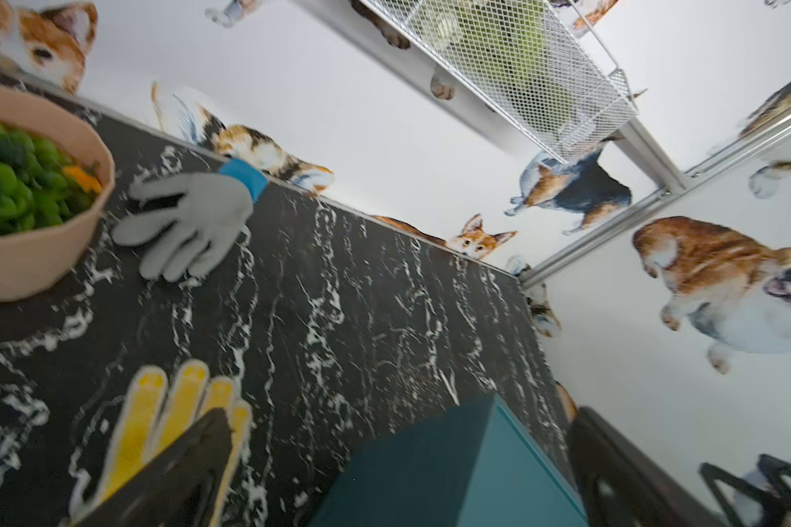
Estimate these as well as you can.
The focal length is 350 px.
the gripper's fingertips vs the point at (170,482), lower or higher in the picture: higher
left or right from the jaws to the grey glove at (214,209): left
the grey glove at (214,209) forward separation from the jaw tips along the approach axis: 351 mm
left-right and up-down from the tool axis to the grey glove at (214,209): left 243 mm, then down 94 mm
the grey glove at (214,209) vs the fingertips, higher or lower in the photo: higher
